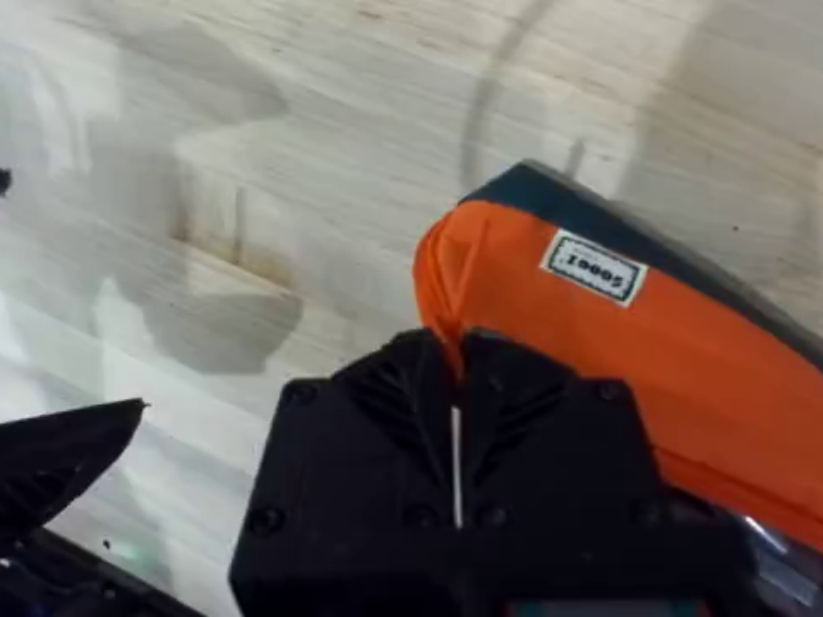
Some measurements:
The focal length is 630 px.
Need the small white label's length. Use m.
Approximately 0.037 meters

